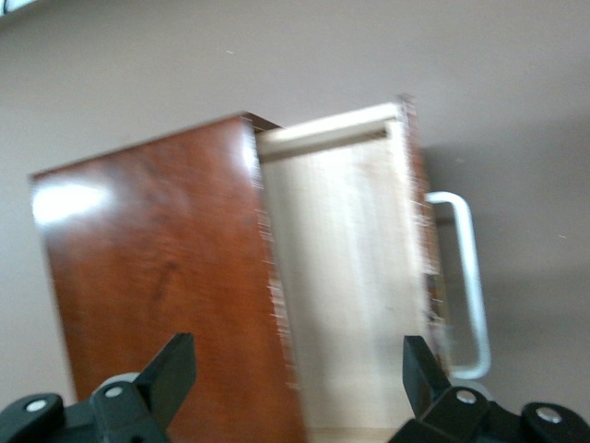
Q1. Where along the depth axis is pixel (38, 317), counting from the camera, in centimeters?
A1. 69.5 centimeters.

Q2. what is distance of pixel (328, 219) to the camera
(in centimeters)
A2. 36.1 centimeters.

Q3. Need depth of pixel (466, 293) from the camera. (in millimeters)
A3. 442 millimeters.

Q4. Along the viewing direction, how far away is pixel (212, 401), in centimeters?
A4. 32.7 centimeters.

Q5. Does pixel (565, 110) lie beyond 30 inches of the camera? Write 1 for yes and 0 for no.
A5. 0

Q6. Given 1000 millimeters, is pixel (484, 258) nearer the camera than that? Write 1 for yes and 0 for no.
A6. 1

